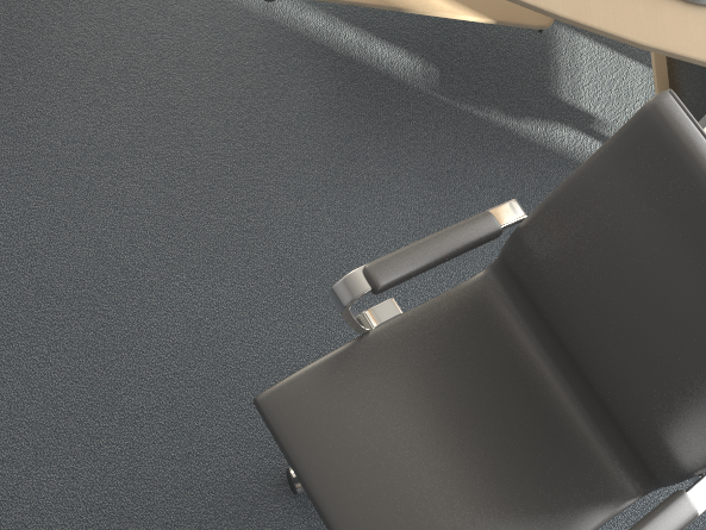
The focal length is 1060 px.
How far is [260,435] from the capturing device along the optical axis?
2283 mm

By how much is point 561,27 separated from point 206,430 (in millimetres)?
1425

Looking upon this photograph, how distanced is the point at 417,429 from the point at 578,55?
1.39m

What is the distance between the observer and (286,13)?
8.79 feet

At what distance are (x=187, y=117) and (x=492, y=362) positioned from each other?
1049 millimetres

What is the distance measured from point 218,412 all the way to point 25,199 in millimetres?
652

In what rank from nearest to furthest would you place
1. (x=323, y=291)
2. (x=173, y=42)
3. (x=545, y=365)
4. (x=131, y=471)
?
(x=545, y=365), (x=131, y=471), (x=323, y=291), (x=173, y=42)

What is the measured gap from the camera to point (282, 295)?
240cm

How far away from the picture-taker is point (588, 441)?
73.7 inches

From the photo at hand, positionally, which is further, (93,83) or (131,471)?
(93,83)

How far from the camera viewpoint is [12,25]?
254cm

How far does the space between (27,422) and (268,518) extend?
1.75 feet

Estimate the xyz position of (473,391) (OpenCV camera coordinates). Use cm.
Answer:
(21, 22, 185)

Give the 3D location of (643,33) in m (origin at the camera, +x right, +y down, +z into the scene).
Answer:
(0.54, -0.43, 1.93)

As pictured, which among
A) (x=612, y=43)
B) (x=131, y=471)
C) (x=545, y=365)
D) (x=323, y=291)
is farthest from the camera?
(x=612, y=43)

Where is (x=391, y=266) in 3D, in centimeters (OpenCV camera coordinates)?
(6, 0, 162)

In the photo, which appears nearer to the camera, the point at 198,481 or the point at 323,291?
the point at 198,481

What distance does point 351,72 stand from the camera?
265 cm

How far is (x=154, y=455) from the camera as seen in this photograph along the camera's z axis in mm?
2233

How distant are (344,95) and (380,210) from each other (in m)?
0.32

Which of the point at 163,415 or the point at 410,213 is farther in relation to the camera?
the point at 410,213

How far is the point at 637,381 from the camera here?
5.47ft

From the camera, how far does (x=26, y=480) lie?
217cm
